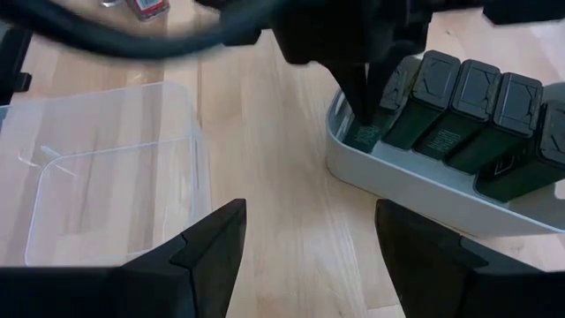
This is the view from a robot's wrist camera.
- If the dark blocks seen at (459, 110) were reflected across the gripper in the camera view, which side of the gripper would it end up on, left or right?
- Left.
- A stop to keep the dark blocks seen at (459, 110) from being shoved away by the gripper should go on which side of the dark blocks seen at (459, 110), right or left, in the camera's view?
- Right.
